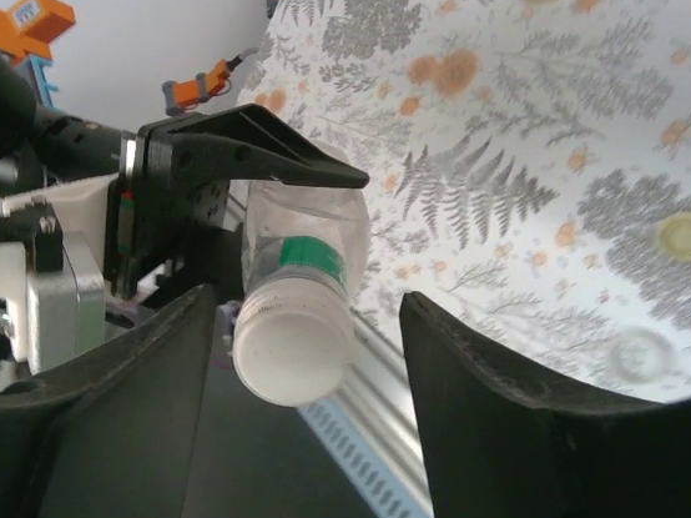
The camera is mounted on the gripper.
the white cap seen at <291, 347> depth estimate (cm) = 16
fingertip plane to the loose pale yellow cap seen at <684, 236> (cm) = 12
lateral correction for the loose pale yellow cap seen at <684, 236> = right
